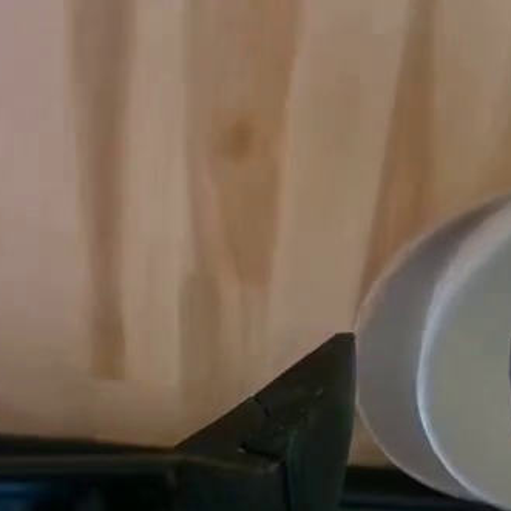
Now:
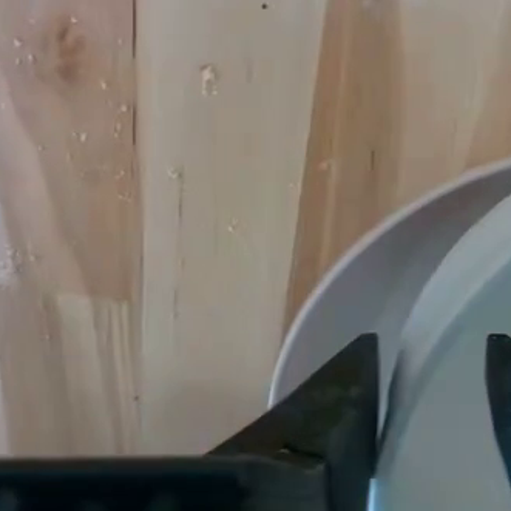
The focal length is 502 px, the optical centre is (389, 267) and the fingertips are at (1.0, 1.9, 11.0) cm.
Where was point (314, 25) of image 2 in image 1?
[384, 118]
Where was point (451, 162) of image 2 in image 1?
[467, 193]
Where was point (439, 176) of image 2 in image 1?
[459, 202]
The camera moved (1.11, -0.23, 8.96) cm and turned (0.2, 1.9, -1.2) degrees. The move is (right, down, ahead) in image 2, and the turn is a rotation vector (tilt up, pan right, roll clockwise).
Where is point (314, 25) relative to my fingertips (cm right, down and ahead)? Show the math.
Match in image 1: (384, 118)
Lens distortion: small
Without the rotation = (384, 118) rotated by (-0.2, -1.9, 1.2) degrees = (370, 120)
Parallax in y = 120 − 25 = 95 px
Pixels from centre = 120 − 267 = -147 px
Depth = (focal length × move down − pixels from centre × move ahead) ÷ parallax = (502 × (-0.23) − (-147) × 8.96) ÷ 95 = (-115.46 − (-1317.12)) ÷ 95 = 1201.66 ÷ 95 = 12.6 cm
Right of the camera = (x − centre x) × depth ÷ focal length = (314 − 389) × 12.6 ÷ 502 = -1.9 cm
Down from the camera = (y − centre y) × depth ÷ focal length = (25 − 267) × 12.6 ÷ 502 = -6.1 cm
Offset = (right, down, depth) − fingertips = (-1.9, -6.1, 12.6) − (1.0, 1.9, 11.0) = (-2.9, -8.0, 1.6) cm
Between the fingers? no
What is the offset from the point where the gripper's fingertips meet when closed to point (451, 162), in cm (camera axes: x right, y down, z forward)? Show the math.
Match in image 1: (467, 193)
Lens distortion: small
Without the rotation = (467, 193) rotated by (-0.2, -1.9, 1.2) degrees = (452, 197)
Parallax in y = 197 − 162 = 35 px
Pixels from centre = 197 − 267 = -70 px
Depth = (focal length × move down − pixels from centre × move ahead) ÷ parallax = (502 × (-0.23) − (-70) × 8.96) ÷ 35 = (-115.46 − (-627.2)) ÷ 35 = 511.74 ÷ 35 = 14.6 cm
Right of the camera = (x − centre x) × depth ÷ focal length = (451 − 389) × 14.6 ÷ 502 = 1.8 cm
Down from the camera = (y − centre y) × depth ÷ focal length = (162 − 267) × 14.6 ÷ 502 = -3.1 cm
Offset = (right, down, depth) − fingertips = (1.8, -3.1, 14.6) − (1.0, 1.9, 11.0) = (0.8, -5.0, 3.6) cm
Between the fingers? no
